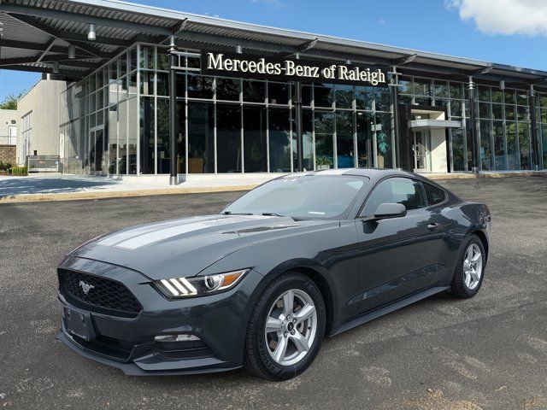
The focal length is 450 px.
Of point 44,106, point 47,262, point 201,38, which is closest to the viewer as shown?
point 47,262

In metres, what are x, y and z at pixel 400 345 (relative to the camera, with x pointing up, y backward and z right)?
(-1.10, -3.55, 0.99)

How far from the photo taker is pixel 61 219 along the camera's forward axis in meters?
9.96

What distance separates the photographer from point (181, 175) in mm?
20750

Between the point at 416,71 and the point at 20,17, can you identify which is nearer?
the point at 20,17

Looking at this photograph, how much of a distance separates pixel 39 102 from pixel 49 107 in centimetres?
457

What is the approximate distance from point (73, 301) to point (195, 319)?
99cm

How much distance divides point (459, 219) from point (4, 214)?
10.5 m

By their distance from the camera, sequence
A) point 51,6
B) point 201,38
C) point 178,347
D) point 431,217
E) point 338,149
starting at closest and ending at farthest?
point 178,347 < point 431,217 < point 51,6 < point 201,38 < point 338,149

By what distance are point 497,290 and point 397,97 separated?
21.8 m

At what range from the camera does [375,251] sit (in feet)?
11.8

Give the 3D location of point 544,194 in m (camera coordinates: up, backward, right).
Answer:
(0.37, -15.83, 9.45)

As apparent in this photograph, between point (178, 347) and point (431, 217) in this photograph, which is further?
point (431, 217)

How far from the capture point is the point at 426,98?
2836cm

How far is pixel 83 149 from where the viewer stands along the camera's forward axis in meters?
27.9

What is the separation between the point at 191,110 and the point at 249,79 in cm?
357

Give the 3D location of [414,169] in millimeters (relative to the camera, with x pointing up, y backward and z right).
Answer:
(2288, -29219, 9126)

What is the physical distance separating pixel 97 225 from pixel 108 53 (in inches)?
639

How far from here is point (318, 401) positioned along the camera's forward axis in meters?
2.72

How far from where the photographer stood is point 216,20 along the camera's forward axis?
19047mm

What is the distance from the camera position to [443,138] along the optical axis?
29484 millimetres

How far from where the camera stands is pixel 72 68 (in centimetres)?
2645

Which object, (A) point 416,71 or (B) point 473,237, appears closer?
(B) point 473,237
